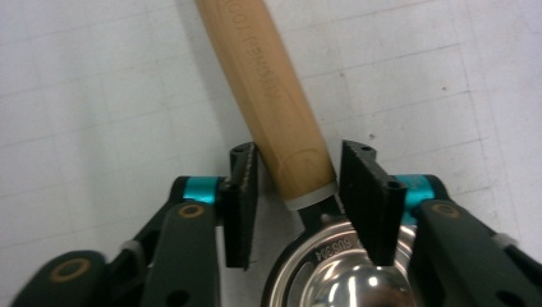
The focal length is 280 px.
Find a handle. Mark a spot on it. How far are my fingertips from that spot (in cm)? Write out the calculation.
Where the fingertips would meet: pixel (292, 169), depth ≈ 11.2 cm
Handle: pixel (242, 31), depth ≈ 9.1 cm
Forward = object depth − fingertip depth = 9.1 − 11.2 = -2.1 cm
Right of the fingertips ≈ -1.8 cm
Down from the fingertips ≈ -4.7 cm
Total distance = √(forward² + right² + down²) = √((-2.1)² + (-1.8)² + (-4.7)²) = 5.5 cm
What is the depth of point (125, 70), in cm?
11.0
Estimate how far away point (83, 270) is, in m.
0.050
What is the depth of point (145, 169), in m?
0.110
